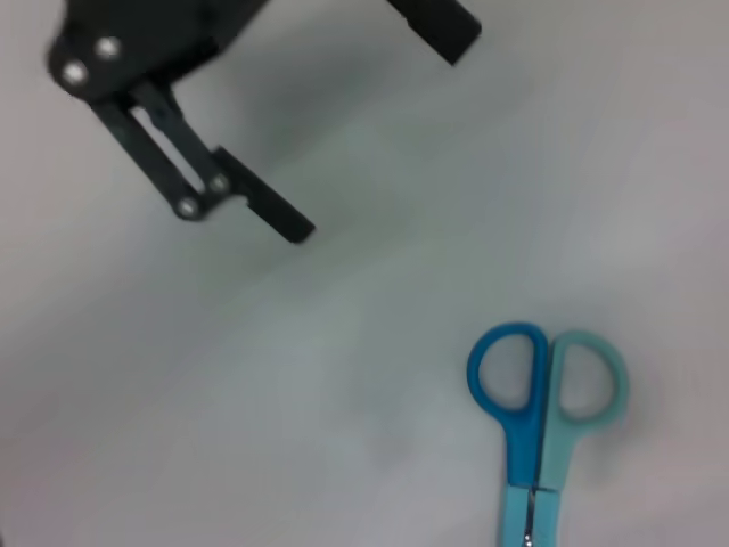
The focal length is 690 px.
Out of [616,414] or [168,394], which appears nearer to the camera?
[616,414]

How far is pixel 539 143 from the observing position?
257 mm

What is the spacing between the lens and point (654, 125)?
0.250 m

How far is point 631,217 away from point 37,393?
24.2 cm

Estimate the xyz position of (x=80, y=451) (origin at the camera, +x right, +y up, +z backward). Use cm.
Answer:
(-11.6, -7.0, -27.6)

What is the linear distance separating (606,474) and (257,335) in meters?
0.135

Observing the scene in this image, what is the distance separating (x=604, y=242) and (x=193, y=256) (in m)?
0.158

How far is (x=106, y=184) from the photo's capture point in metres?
0.292

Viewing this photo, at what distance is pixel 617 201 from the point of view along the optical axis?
249 millimetres

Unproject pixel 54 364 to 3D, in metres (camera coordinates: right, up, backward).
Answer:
(-0.130, -0.036, -0.284)

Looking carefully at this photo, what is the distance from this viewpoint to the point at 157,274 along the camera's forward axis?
0.281 metres

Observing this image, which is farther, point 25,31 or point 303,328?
point 25,31

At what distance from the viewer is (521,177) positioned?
10.11 inches

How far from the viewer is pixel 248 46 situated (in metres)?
0.288

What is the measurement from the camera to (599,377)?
9.46 inches

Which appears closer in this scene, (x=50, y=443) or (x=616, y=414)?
(x=616, y=414)

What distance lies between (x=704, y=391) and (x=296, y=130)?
17.8cm

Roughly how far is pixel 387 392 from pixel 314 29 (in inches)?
5.89

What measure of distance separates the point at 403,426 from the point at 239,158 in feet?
0.411

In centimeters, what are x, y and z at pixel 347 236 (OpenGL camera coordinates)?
(-0.9, 1.5, -26.7)

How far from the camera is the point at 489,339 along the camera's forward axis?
24.9 cm
